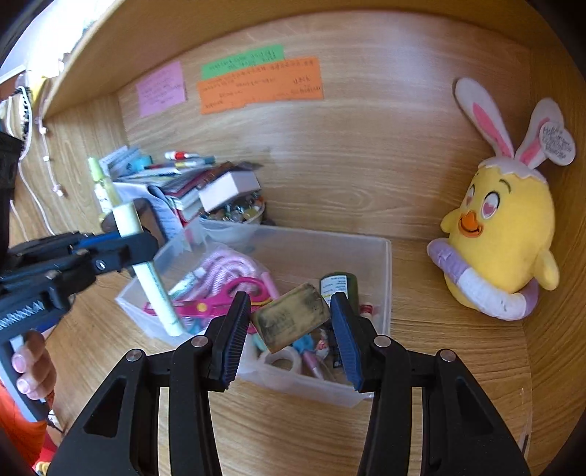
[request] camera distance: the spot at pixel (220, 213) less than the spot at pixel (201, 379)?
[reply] Nope.
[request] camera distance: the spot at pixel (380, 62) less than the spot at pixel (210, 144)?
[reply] Yep.
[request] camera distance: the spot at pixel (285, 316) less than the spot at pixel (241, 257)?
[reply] Yep.
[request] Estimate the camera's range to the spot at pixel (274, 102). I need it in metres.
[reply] 0.282m.
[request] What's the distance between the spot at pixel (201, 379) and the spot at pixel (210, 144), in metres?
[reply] 0.386m
